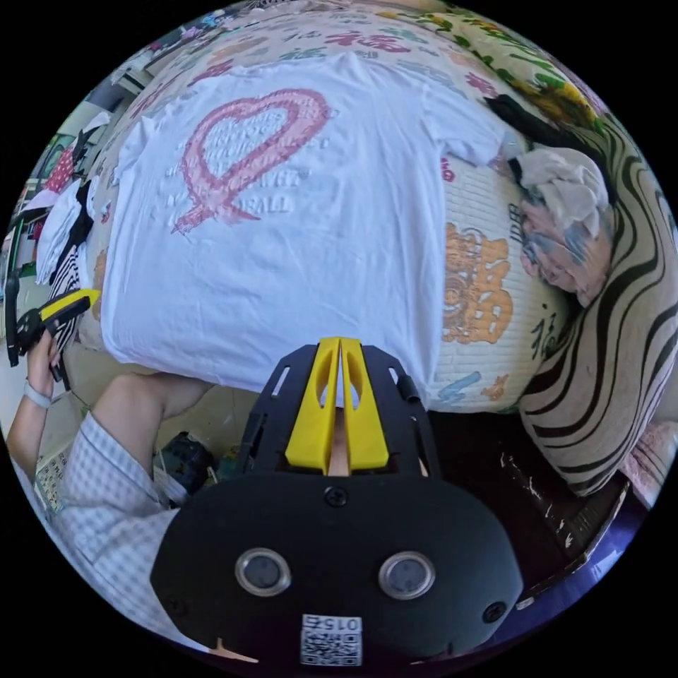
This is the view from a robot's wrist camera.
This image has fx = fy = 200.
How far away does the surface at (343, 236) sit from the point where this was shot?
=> 19.7cm.
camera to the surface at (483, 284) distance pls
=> 21.5cm.
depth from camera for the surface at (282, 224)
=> 19.1cm.
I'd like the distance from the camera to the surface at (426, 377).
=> 24.2cm.
